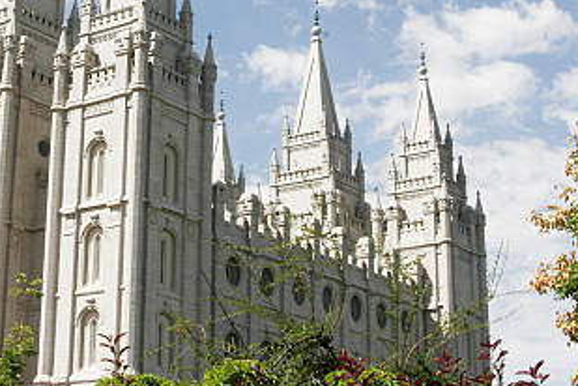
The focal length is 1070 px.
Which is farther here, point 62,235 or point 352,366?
point 62,235

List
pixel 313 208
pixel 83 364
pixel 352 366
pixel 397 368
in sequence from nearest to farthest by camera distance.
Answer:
1. pixel 352 366
2. pixel 397 368
3. pixel 83 364
4. pixel 313 208

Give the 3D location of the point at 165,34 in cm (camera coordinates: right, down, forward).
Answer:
(-407, -522, 3483)

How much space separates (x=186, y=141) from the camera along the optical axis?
34.1 metres

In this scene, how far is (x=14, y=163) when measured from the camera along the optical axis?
3423cm

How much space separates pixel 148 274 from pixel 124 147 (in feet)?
13.0

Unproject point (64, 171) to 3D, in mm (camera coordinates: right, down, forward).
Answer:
(-7076, -670, 33228)

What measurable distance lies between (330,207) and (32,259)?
754 inches

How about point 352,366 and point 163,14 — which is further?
point 163,14

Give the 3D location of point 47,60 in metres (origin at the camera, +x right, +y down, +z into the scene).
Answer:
(-8.42, -4.60, 36.60)

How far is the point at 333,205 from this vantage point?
50951mm

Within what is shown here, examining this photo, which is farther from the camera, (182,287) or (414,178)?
(414,178)

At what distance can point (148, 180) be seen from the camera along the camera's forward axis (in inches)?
1260

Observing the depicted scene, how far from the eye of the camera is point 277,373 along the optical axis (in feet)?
44.5

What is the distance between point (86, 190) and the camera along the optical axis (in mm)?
32753

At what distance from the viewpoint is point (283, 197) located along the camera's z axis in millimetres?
54268

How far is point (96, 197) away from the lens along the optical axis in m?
32.4

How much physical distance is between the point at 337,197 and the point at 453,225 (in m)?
6.35

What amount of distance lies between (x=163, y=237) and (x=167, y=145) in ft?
9.71

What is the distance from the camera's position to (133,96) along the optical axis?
106ft

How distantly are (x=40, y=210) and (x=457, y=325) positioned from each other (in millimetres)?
23571

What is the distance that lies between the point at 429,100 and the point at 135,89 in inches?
1119

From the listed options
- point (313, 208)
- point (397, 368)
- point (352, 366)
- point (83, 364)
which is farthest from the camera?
point (313, 208)
